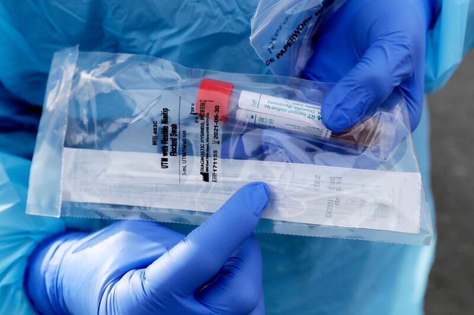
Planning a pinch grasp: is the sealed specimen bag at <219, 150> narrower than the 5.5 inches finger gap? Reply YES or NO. YES
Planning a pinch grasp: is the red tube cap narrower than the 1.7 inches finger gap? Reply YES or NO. YES
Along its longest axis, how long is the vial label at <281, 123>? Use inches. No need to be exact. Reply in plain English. Roughly 2 inches at its longest.
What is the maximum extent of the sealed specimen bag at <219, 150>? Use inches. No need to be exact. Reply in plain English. That's around 7 inches.
